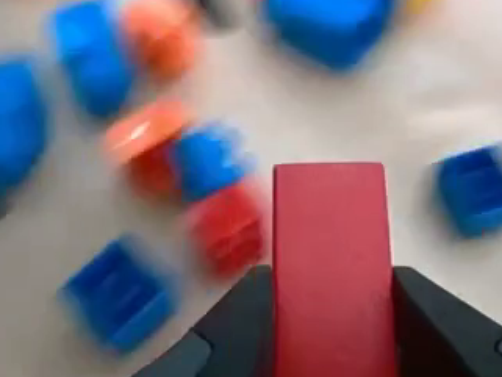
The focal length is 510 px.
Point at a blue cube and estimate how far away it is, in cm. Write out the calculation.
Position in the image: (119, 294)
Edge pixels: (93, 260), (150, 334)
Span in the image = √((150 − 93)² + (334 − 260)²) = 93 px
Physical span ≈ 3.7 cm
Distance = focal length × physical span ÷ span in the image = 510 × 3.7 ÷ 93 = 20.3 cm
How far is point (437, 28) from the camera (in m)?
0.305
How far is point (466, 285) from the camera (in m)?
0.218
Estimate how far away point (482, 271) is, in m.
0.221
